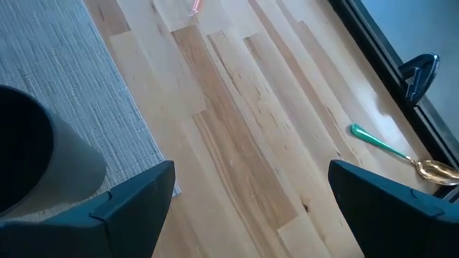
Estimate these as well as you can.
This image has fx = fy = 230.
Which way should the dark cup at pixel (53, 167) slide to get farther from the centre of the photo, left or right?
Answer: Left
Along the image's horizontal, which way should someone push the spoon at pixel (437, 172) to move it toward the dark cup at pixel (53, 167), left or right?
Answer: Left
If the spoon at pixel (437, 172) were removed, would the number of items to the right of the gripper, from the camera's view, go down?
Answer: Yes
